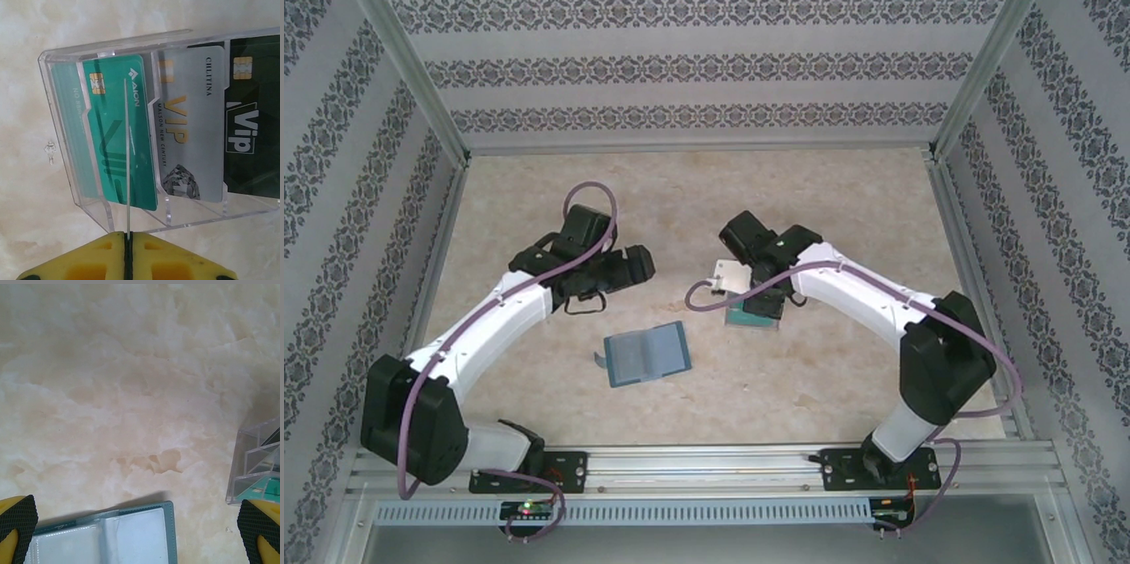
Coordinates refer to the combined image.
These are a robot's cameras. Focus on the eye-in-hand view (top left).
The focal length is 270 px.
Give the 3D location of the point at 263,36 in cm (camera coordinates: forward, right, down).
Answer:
(12.7, 5.7, -4.8)

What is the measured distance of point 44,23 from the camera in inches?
5.73

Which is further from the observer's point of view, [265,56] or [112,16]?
[112,16]

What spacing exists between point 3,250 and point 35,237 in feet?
0.077

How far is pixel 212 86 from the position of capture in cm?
12.9

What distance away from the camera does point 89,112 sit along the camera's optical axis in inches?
5.80

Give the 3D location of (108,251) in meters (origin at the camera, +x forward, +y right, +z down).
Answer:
(0.075, -0.009, 0.032)

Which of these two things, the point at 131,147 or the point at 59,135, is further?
the point at 59,135

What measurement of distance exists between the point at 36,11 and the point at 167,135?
0.321ft

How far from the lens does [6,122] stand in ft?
0.514

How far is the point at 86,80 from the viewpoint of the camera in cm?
13.9

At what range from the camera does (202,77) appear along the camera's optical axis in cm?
12.9

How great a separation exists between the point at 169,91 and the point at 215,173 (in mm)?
51

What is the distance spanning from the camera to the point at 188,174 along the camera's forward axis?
0.153 m

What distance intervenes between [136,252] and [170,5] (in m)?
0.145

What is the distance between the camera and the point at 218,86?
0.128 metres

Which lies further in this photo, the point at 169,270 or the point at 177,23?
the point at 177,23
